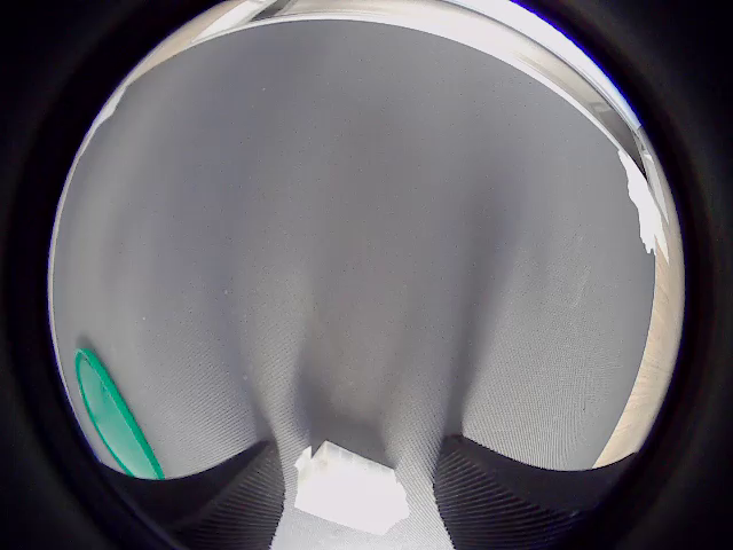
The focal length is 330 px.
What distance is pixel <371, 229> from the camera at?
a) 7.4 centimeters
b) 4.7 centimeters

a

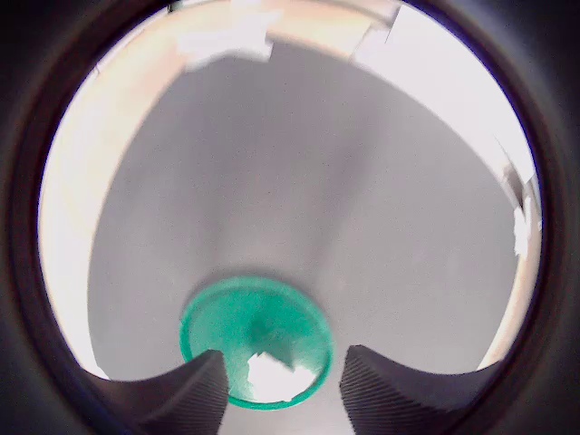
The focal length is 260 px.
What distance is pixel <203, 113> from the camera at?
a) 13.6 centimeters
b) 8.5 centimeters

a

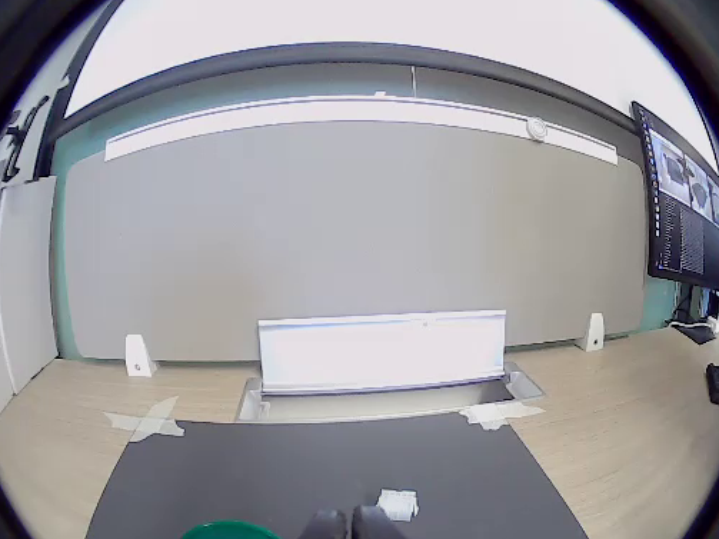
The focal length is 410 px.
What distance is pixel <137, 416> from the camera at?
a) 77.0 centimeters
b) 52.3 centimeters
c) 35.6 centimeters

c

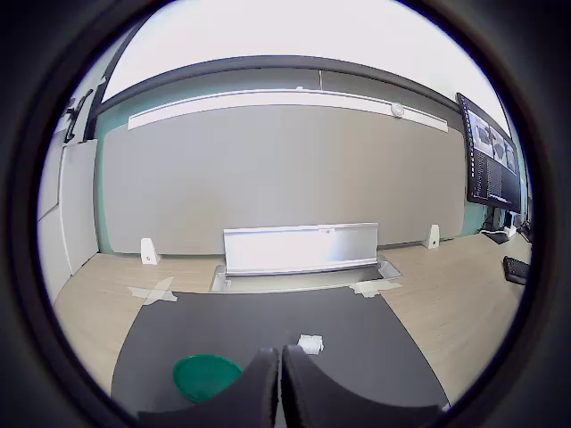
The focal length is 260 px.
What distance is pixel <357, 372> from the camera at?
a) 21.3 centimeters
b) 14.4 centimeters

a

